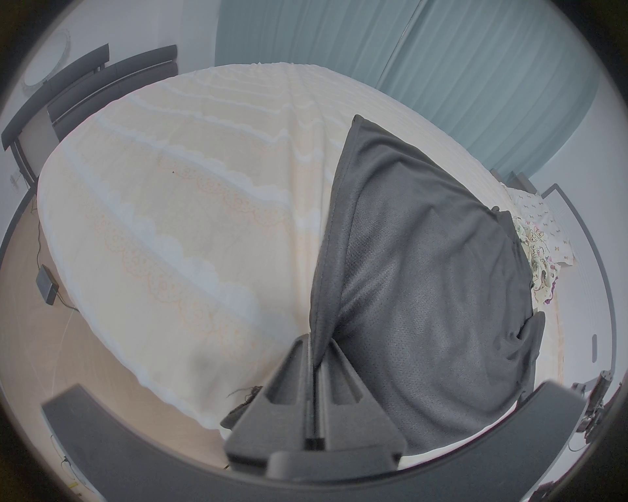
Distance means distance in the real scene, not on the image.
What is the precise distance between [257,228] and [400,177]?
178 millimetres

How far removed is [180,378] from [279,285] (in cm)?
7.8

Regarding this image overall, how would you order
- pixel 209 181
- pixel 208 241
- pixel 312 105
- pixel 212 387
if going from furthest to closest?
pixel 312 105 → pixel 209 181 → pixel 208 241 → pixel 212 387

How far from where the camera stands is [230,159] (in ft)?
0.45

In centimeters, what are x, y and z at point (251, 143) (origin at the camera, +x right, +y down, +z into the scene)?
(-6.4, -11.2, 15.4)

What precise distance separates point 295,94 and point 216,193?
32.3 centimetres

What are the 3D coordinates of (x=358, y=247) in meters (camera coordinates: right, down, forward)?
(0.033, -0.002, 0.122)

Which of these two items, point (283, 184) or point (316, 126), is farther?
point (316, 126)

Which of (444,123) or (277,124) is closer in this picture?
(277,124)

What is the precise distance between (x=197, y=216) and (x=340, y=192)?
0.12 m

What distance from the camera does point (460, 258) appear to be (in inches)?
5.96

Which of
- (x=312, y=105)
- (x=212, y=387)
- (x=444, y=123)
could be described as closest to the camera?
(x=212, y=387)

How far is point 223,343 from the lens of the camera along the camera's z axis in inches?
3.01

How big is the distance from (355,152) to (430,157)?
0.932ft

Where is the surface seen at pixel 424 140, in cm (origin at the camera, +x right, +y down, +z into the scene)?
(33.1, -32.6, 39.0)

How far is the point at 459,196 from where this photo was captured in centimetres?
22.0

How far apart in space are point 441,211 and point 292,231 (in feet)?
0.63

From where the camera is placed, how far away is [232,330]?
0.08 meters

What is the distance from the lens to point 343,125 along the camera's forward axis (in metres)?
0.24

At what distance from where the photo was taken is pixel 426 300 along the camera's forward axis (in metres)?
0.12

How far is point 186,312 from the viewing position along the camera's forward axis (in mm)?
77

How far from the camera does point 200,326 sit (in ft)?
0.25

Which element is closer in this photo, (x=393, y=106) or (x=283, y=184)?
(x=283, y=184)
